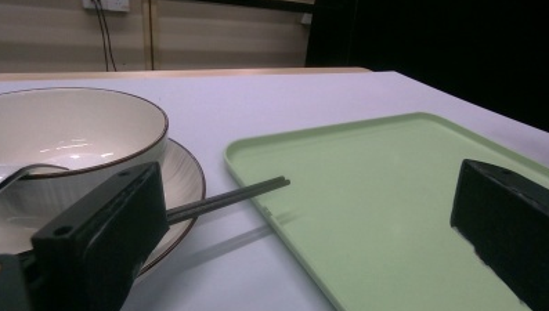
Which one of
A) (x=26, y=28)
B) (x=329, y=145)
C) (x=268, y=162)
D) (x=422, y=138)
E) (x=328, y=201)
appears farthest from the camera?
(x=26, y=28)

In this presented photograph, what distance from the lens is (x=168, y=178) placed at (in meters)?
0.240

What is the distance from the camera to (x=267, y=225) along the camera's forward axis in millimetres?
233

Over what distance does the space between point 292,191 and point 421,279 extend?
4.68 inches

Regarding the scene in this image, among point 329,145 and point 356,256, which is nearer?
point 356,256

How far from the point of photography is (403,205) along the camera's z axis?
0.279 meters

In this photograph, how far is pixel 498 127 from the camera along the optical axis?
51.2 cm

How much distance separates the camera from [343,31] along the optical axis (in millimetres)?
1465

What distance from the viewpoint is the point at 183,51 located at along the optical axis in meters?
1.606

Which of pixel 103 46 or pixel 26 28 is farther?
pixel 103 46

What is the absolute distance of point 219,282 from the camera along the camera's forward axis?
0.606ft

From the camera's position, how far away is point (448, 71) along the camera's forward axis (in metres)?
1.009

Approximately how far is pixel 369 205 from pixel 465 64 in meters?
0.933

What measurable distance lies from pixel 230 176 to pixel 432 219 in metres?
0.188

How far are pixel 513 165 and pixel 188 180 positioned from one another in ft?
1.361

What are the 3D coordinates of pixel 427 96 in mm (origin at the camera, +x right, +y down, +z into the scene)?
(313, -121, 605)

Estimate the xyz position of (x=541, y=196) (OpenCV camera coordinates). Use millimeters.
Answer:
(61, 9, 67)

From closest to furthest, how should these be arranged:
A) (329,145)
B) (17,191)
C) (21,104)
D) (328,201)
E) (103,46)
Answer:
(17,191) < (21,104) < (328,201) < (329,145) < (103,46)

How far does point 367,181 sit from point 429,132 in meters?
0.206

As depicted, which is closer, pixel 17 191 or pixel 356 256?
pixel 17 191

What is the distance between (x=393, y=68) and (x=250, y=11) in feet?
2.928

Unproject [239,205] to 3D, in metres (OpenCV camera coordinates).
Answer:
(-0.028, 0.041, 0.247)

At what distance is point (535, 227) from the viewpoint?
0.210 feet
